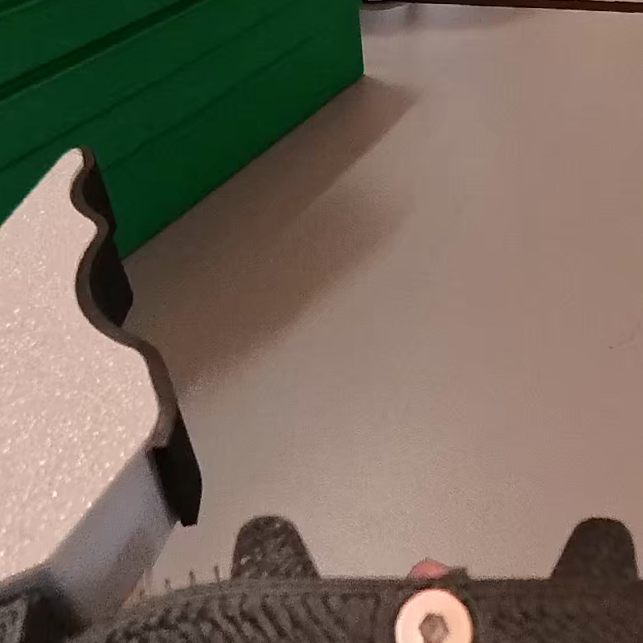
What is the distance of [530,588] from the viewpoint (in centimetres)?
5.6

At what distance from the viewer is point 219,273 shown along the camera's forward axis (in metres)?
0.322

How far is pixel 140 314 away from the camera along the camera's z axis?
0.316m

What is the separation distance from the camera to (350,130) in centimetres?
38.4

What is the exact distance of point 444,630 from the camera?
5.8 centimetres
